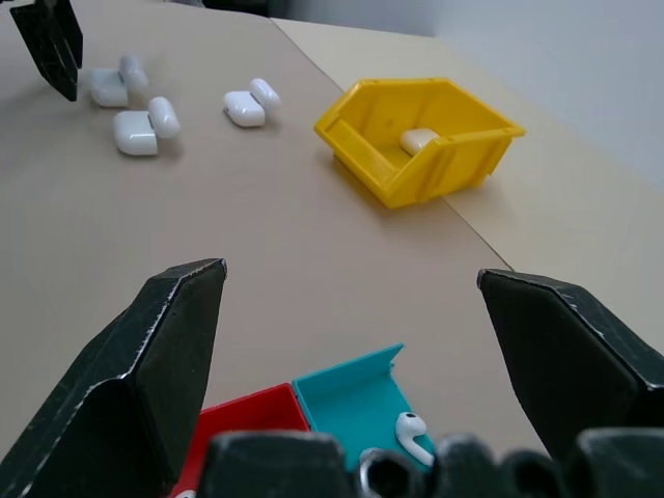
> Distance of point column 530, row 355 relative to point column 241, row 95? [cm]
41
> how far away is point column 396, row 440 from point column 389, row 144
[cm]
34
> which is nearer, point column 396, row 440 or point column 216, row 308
point column 216, row 308
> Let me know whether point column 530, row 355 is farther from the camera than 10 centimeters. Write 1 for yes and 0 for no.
0
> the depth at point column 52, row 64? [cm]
33
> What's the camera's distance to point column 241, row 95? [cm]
42
